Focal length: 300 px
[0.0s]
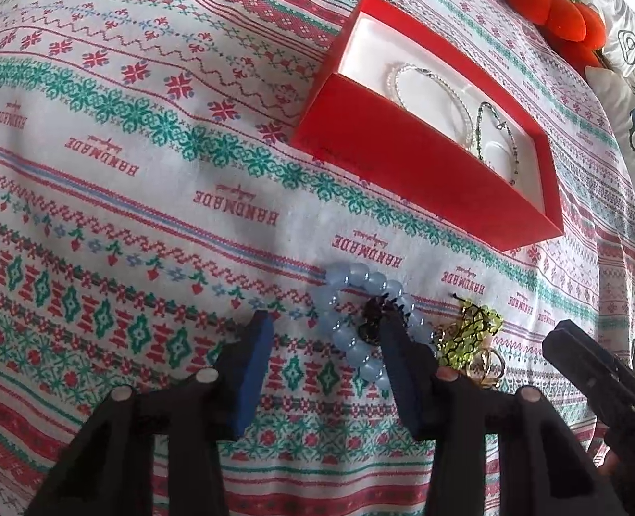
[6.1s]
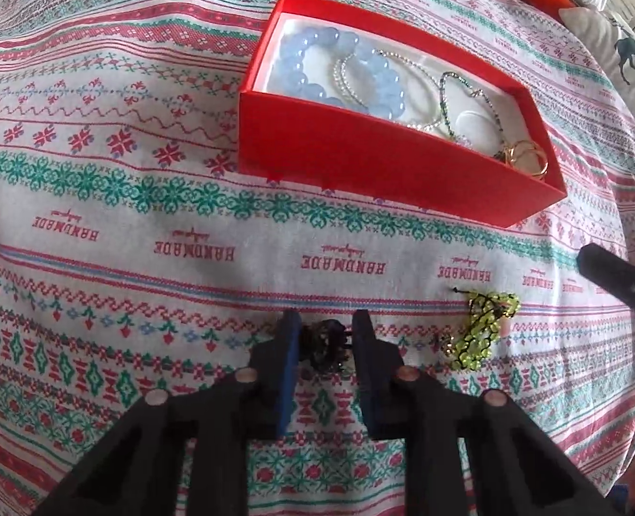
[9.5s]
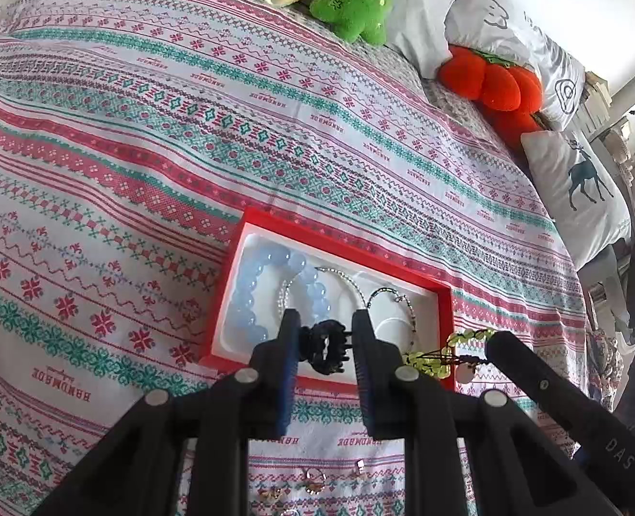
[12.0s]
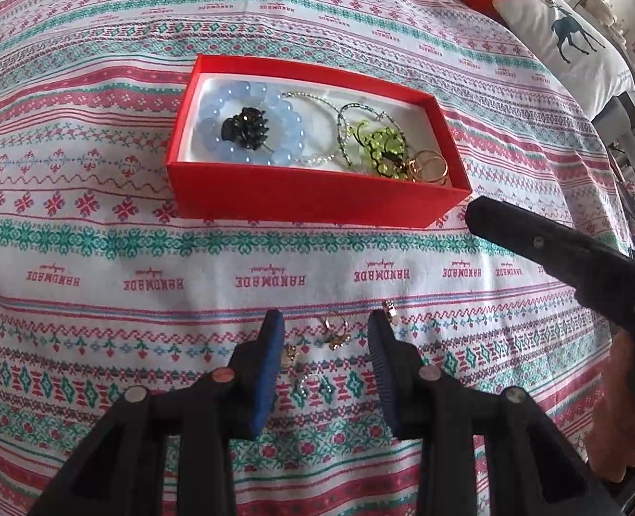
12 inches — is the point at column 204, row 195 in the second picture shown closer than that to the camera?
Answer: Yes.
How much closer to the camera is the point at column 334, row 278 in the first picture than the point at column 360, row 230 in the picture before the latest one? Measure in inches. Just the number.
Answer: 5.0
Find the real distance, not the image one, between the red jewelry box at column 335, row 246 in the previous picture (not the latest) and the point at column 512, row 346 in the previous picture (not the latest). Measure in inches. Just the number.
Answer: 5.0
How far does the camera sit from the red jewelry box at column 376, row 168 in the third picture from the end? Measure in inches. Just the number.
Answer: 4.9
